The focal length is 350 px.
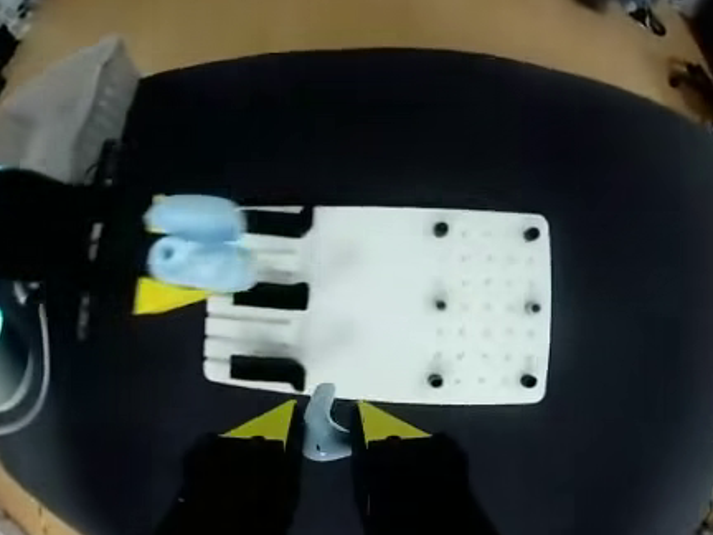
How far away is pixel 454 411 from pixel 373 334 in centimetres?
9.5

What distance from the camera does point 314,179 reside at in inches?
11.98

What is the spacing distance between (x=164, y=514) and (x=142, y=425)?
0.357 feet

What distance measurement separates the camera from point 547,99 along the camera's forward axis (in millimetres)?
294

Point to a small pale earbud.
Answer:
(319, 423)

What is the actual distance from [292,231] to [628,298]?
0.314 m

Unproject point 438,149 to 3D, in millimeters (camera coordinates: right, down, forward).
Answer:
(74, -106, 297)

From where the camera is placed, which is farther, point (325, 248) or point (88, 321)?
point (325, 248)

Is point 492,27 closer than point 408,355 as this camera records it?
No

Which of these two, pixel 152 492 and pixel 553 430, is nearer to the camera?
pixel 553 430

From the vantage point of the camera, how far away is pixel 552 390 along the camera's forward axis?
0.837 feet

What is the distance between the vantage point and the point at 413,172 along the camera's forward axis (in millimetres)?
296

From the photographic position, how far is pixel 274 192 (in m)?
0.306

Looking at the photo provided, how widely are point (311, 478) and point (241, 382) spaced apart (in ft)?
0.348

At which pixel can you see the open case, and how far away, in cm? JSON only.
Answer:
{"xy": [200, 240], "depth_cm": 14.6}

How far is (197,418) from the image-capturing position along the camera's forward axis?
0.922 feet

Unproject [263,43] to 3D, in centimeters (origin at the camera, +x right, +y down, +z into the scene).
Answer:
(-38.6, -96.5, 123.9)

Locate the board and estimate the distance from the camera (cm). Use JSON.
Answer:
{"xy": [396, 327], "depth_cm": 27.3}

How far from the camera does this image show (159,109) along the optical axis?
34.2cm

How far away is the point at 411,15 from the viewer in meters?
1.192
